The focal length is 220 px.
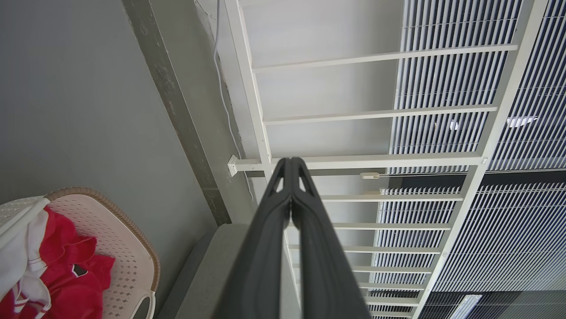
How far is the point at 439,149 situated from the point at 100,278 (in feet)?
3.61

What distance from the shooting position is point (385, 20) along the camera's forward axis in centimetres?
77.5

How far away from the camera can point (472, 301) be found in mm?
1381

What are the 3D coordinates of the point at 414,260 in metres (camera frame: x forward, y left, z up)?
(1.168, -0.737, -0.603)

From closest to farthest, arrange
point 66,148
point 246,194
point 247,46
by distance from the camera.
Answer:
point 66,148
point 247,46
point 246,194

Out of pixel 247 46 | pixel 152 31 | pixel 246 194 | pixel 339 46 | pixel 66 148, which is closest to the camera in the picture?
pixel 66 148

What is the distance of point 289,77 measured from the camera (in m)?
0.94

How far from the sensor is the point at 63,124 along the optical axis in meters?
0.39

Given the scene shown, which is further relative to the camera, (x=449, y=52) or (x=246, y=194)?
(x=246, y=194)

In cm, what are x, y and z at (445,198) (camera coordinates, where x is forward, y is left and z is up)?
(91.5, -70.9, -20.1)

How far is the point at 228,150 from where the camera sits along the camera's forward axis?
919 mm

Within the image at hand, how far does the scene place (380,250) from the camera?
3.693 ft

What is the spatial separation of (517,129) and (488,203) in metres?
0.38

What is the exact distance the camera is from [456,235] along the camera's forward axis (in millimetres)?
945

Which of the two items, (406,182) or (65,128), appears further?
(406,182)

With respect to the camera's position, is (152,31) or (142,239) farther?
(152,31)

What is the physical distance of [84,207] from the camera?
0.34 metres

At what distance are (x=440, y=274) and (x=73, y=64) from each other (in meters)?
1.87

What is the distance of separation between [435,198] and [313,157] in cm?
58.2

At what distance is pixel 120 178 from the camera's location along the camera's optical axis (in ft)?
1.64

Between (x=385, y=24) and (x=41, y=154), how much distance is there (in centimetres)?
102.3

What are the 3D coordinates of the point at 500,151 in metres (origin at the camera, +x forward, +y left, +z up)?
(0.847, -0.901, 0.002)

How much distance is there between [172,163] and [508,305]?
229.4 centimetres
